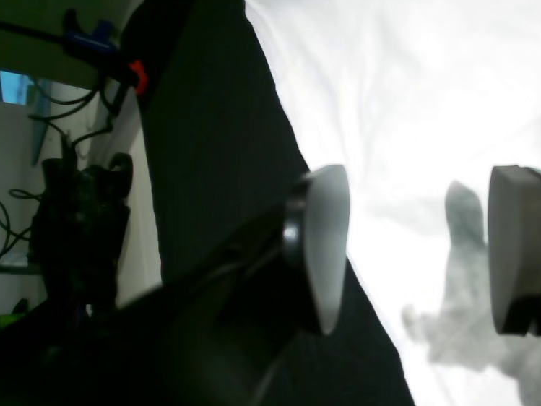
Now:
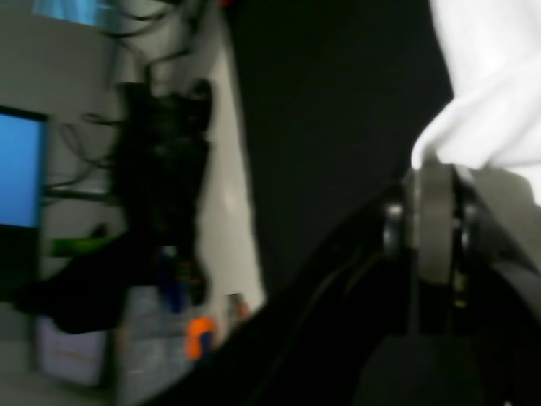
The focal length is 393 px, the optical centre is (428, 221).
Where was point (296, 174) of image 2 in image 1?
[193, 225]
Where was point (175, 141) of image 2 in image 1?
[94, 208]
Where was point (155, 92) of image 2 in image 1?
[80, 165]
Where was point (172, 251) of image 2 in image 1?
[90, 309]
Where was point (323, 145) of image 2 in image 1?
[211, 200]
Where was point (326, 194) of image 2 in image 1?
[213, 237]
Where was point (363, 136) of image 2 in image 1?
[236, 191]
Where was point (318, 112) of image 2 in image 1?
[207, 175]
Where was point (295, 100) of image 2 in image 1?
[192, 167]
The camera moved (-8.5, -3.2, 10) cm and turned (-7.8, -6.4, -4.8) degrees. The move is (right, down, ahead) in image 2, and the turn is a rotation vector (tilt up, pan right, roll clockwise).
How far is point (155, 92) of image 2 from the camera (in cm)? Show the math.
Match in image 1: (80, 165)
Lens distortion: small
Corrected for the turn = (80, 165) rotated by (7.8, 6.4, 4.8) degrees = (150, 90)
Parallax in x = 150 − 155 = -5 px, too small to triangulate
Depth by eye ≈ 69.3 cm
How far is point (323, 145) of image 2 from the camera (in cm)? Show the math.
Match in image 1: (211, 200)
Lens distortion: small
Corrected for the turn = (211, 200) rotated by (7.8, 6.4, 4.8) degrees = (266, 132)
Parallax in x = 266 − 323 = -57 px
Pixels from centre = 266 − 428 = -162 px
Depth = (focal length × move right − pixels from centre × move ahead) ÷ parallax = (393 × (-8.5) − (-162) × 10) ÷ (-57) = (-3340.5 − (-1620)) ÷ (-57) = -1720.5 ÷ (-57) = 30.2 cm
